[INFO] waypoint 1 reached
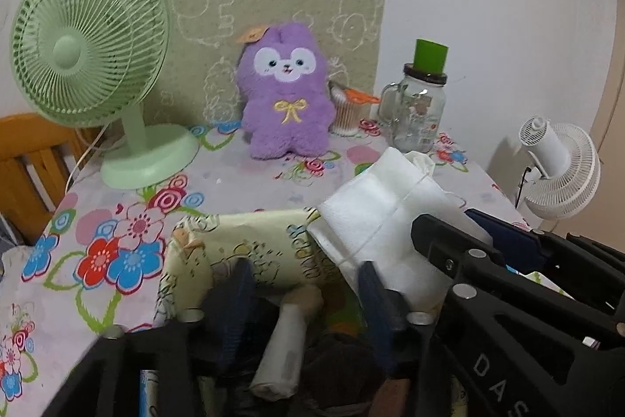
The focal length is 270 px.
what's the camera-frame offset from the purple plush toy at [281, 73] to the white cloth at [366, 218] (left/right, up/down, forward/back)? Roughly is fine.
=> 6 cm right, then 18 cm down, then 21 cm back
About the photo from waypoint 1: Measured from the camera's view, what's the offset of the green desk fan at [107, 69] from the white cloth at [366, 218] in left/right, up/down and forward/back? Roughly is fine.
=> 23 cm left, then 14 cm up, then 6 cm forward
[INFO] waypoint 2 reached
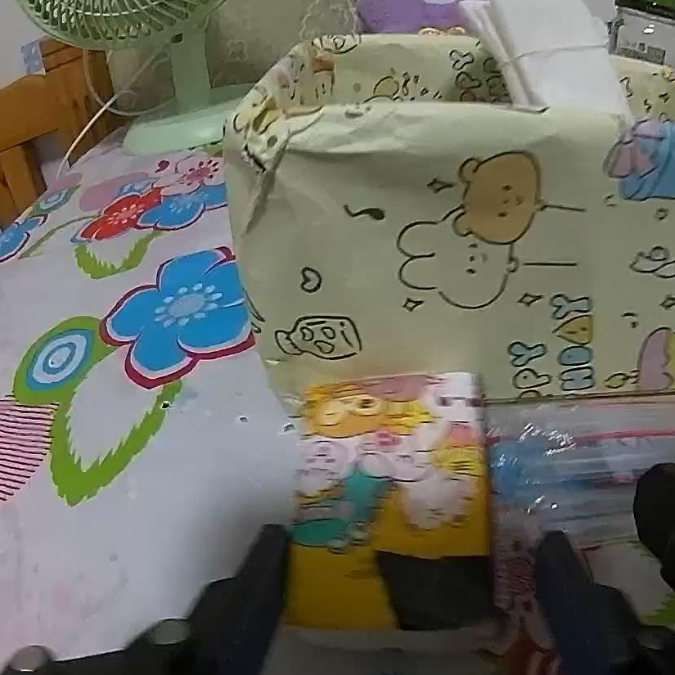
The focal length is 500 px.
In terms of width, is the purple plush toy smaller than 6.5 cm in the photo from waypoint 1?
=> No
